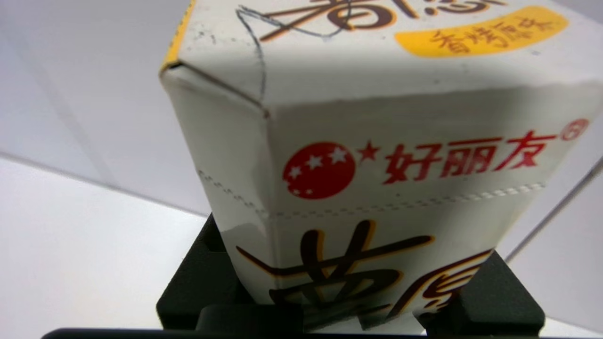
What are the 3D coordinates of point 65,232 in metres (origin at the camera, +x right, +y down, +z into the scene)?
(-0.268, 0.067, 0.342)

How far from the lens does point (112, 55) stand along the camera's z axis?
0.23 m

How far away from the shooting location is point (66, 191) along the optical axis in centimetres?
38.9

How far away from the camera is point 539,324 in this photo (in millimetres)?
76

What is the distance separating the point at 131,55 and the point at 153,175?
150mm

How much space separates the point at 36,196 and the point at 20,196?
0.02 meters

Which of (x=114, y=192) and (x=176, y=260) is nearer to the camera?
(x=176, y=260)

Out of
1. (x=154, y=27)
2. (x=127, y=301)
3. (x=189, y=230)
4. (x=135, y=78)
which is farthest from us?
(x=189, y=230)

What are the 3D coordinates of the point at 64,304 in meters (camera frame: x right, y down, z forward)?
(-0.223, 0.122, 0.284)

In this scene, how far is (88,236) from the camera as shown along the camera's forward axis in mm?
340

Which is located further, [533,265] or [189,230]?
[189,230]

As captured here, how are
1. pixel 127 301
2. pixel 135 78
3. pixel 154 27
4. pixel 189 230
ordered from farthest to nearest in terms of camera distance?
pixel 189 230
pixel 127 301
pixel 135 78
pixel 154 27

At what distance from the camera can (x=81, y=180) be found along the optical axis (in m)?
0.40

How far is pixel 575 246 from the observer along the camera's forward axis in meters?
0.21

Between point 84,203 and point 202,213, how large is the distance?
15.2 cm

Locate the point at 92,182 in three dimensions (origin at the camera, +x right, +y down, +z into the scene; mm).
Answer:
(-279, 12, 400)

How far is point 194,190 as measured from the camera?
33.1 centimetres

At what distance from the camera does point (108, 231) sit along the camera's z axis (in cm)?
34.7

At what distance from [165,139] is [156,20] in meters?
0.12

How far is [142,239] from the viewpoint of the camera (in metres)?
0.34

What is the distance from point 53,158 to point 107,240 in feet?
0.47

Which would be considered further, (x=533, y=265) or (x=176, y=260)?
(x=176, y=260)

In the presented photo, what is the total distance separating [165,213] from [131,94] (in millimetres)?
162
